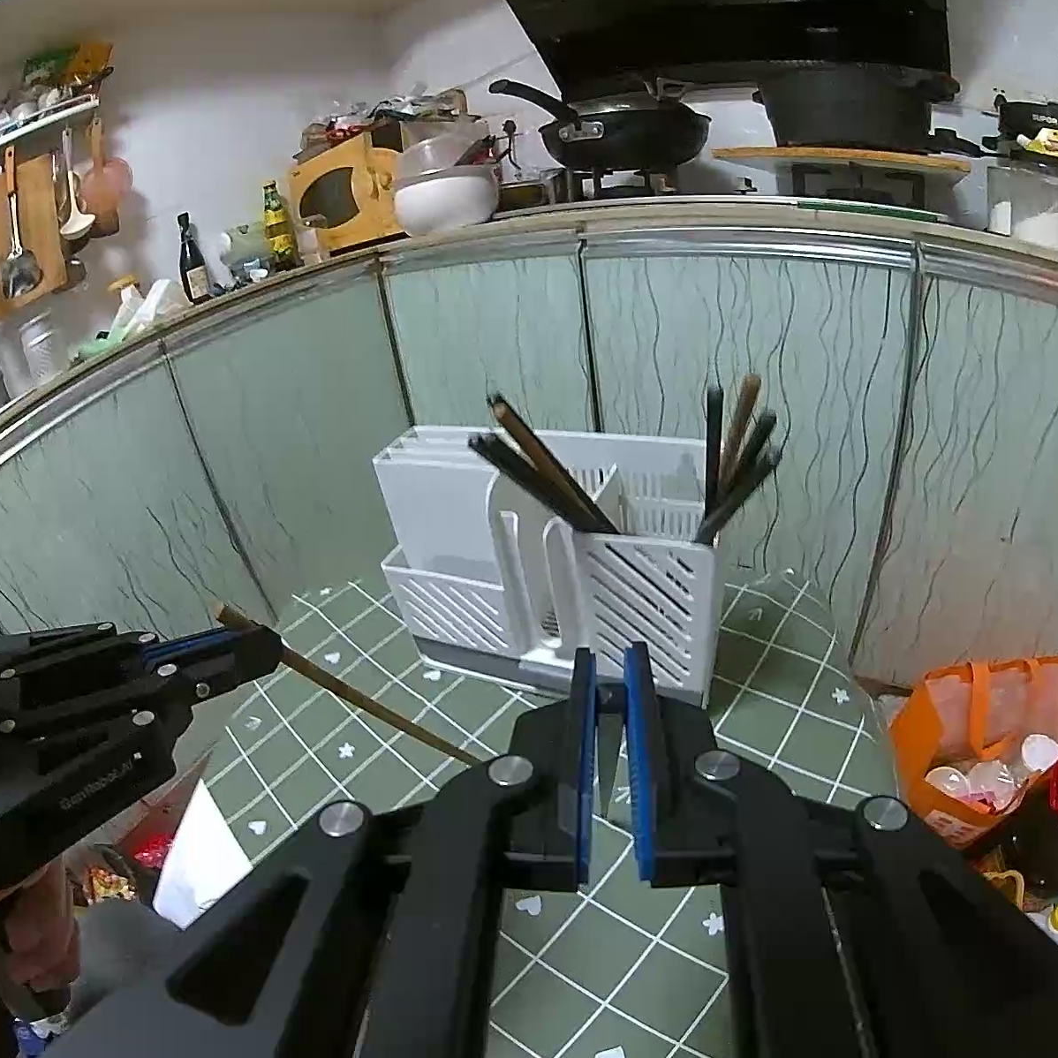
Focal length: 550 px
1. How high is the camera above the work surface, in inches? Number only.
13.2
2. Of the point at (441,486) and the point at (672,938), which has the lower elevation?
point at (672,938)
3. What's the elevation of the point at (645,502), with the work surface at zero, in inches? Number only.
5.3
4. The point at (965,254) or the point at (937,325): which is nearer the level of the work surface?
point at (937,325)
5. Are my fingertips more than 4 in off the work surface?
Yes.
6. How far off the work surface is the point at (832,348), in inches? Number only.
6.1
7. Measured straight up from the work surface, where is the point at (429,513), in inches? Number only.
5.7
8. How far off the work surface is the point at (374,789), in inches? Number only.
0.0
